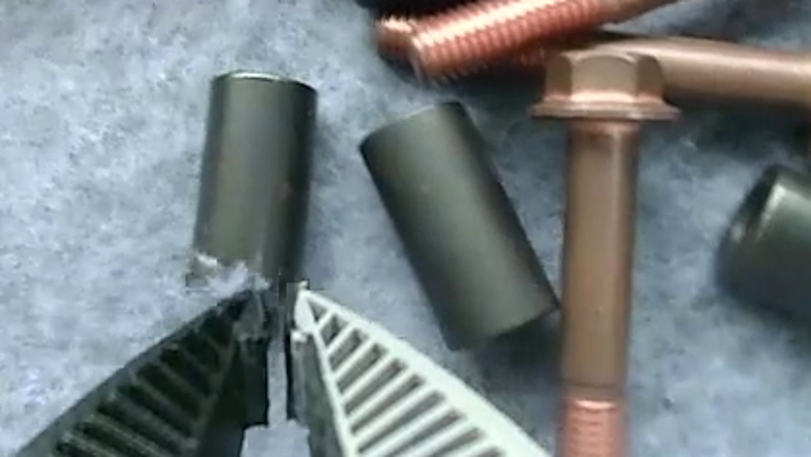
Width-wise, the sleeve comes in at 1.7 cm.
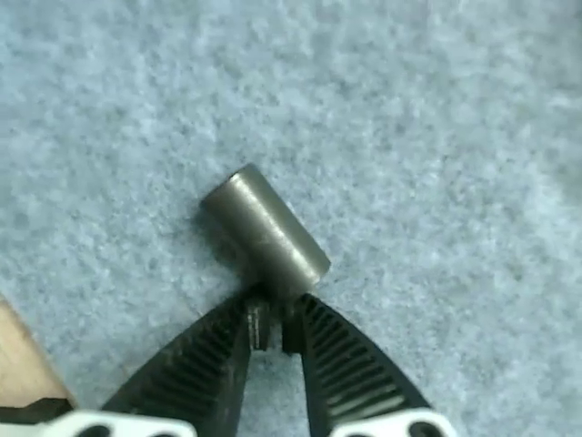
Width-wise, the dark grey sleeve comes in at 1.5 cm.
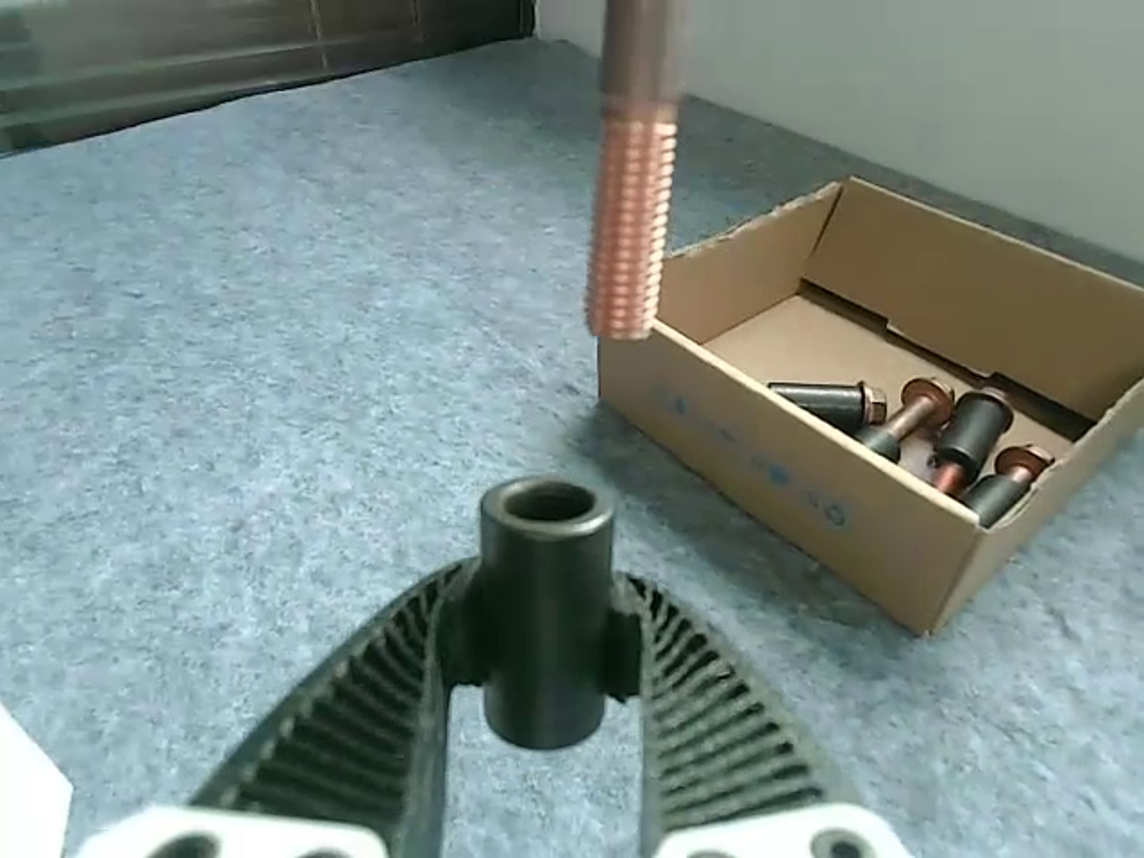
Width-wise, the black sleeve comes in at 1.9 cm.
